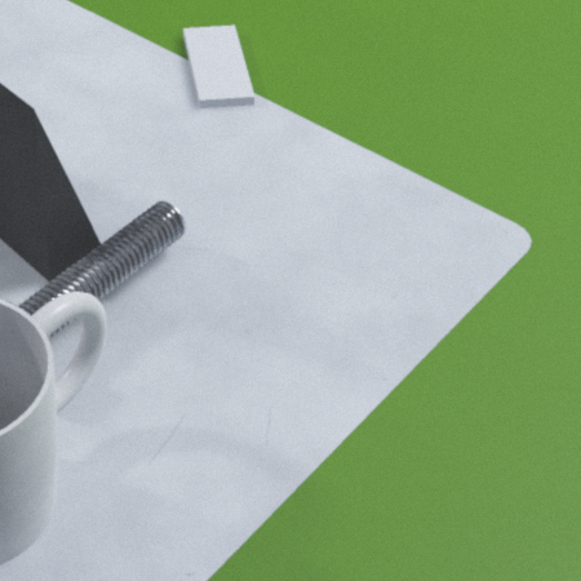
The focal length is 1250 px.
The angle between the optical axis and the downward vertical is 46 deg.
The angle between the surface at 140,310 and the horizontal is 0 deg.
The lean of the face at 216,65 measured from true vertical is 90 deg.
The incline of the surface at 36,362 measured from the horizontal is 89 deg.
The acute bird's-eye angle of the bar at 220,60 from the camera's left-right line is 79 deg.
